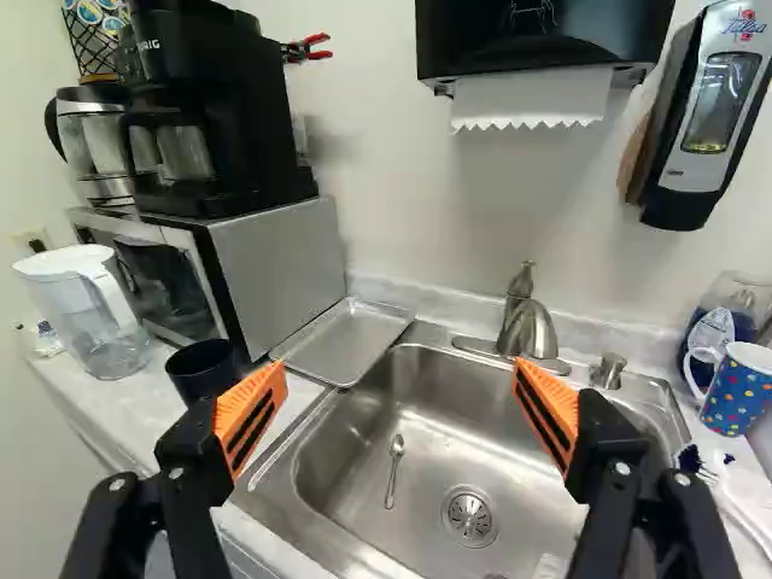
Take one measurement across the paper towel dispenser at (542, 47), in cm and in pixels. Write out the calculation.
Real size ≈ 27.8 cm
Endpoints: (417, 47), (661, 47)
Apparent size = 661 - 417 = 244 px
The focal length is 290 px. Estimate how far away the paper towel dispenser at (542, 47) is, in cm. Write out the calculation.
Depth = focal length · real size / apparent size = 290 · 27.8 / 244 = 33.0 cm
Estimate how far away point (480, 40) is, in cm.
34.5
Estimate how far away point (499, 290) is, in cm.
70.2
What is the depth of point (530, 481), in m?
0.586
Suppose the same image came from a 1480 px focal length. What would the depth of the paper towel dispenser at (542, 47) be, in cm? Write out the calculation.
Depth = focal length · real size / apparent size = 1480 · 27.8 / 244 = 168.6 cm
